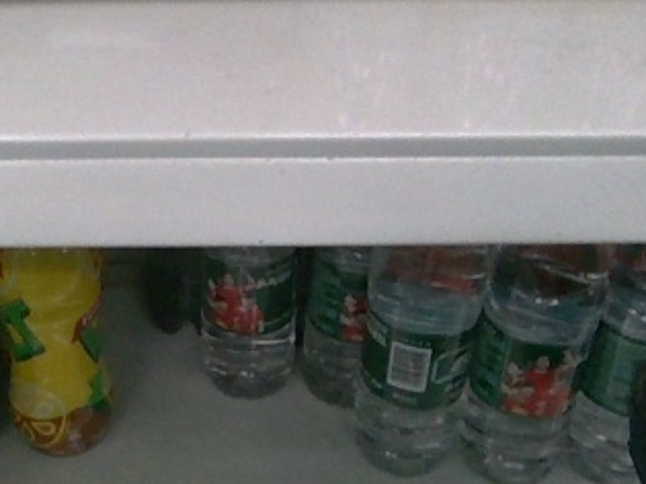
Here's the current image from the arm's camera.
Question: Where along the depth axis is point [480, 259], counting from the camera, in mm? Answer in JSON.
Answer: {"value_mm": 454}

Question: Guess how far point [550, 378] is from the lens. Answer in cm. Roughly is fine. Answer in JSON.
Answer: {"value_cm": 48}

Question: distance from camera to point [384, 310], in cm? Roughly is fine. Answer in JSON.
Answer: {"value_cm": 47}

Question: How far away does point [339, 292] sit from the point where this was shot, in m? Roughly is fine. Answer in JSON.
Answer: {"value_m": 0.52}

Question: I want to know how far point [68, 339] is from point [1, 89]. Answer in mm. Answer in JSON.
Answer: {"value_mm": 219}

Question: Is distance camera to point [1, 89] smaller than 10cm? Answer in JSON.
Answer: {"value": false}

